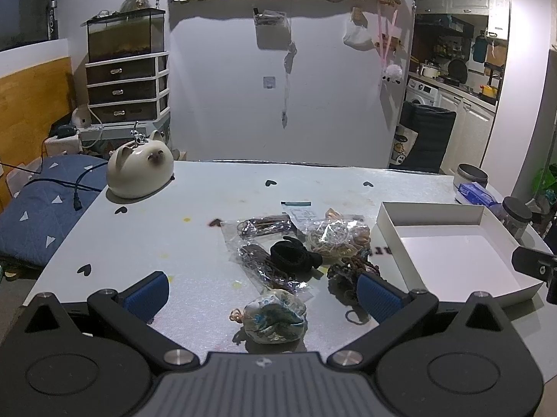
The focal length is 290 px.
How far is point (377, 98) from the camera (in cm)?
125.3
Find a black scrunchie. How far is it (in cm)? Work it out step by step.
Position in the image: (291, 254)
Endpoints: (273, 245), (311, 269)
Apparent size = √((311 − 273)² + (269 − 245)²) = 45 px
True size ≈ 7.4 cm
Distance = focal length × true size ÷ apparent size = 290 × 7.4 ÷ 45 = 47.7 cm
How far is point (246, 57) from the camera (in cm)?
116.4
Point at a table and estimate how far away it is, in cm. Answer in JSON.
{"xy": [195, 235], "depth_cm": 52.5}
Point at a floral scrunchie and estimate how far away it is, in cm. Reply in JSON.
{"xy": [272, 318], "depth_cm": 33.3}
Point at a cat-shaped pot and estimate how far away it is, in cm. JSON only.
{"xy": [140, 171], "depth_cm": 58.9}
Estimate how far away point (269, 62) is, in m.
1.178
